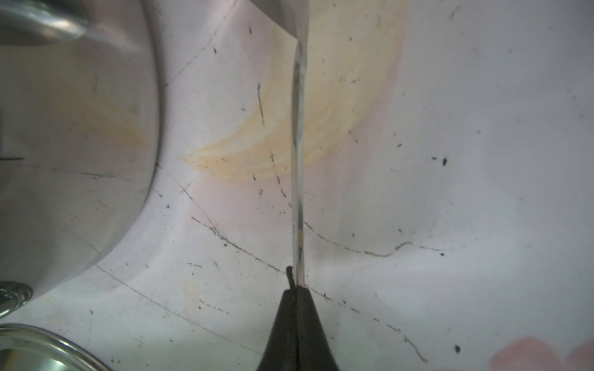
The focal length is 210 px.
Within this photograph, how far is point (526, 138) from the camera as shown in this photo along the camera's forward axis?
0.281 feet

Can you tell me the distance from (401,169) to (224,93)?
9.4cm

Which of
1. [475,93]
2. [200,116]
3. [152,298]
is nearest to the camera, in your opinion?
[475,93]

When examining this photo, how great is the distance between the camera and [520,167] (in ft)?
0.289

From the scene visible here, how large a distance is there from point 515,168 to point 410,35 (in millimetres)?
69

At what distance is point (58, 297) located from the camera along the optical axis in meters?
0.167

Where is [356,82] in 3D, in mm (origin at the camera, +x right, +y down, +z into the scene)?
(28, -42, 94)

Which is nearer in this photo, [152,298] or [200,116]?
[200,116]

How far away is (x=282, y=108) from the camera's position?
0.336 ft

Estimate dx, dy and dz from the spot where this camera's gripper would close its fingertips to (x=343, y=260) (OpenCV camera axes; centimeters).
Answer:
(2.6, -1.1, 1.7)

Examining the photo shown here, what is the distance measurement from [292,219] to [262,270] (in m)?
0.036

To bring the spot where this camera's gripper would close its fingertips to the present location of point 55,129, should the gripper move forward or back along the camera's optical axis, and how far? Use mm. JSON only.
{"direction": "back", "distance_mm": 24}

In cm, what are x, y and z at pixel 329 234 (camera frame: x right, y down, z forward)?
(1.9, 2.6, 11.1)

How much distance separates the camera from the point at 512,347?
104mm

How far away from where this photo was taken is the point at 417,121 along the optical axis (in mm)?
92

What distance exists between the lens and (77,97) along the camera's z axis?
2.98 inches

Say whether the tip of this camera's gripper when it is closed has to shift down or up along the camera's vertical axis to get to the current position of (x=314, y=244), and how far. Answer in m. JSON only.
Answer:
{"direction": "up", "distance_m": 0.019}

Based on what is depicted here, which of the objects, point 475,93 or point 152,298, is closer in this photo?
point 475,93

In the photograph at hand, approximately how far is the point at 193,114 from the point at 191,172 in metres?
0.030

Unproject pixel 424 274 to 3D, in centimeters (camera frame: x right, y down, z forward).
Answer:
(6.6, 4.4, 10.5)

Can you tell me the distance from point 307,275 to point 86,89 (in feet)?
0.412

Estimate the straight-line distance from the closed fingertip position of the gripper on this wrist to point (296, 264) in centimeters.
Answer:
2.4

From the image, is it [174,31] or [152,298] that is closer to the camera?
[174,31]

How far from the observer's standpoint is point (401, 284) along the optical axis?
0.109m

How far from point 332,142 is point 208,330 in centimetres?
14.3

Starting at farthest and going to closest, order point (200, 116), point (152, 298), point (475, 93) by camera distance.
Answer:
1. point (152, 298)
2. point (200, 116)
3. point (475, 93)

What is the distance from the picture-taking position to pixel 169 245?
0.441ft
